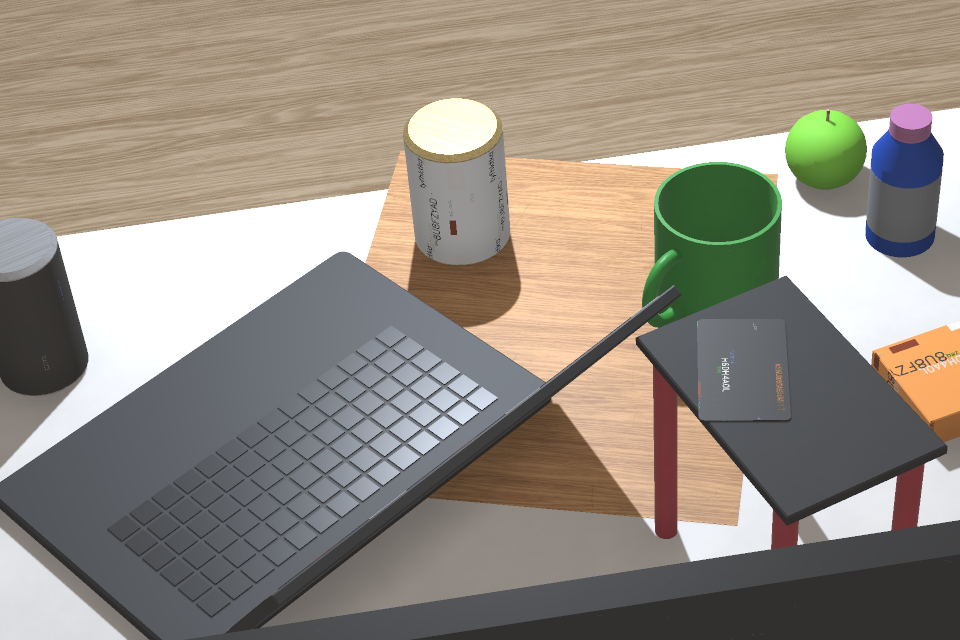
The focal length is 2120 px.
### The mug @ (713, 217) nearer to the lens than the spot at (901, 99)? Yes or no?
yes

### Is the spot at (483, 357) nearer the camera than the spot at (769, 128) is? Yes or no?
yes

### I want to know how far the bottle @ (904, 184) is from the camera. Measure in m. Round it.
Approximately 1.5 meters.

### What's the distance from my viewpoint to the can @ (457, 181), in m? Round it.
It's about 1.6 meters away.

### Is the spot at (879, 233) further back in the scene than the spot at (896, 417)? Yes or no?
yes

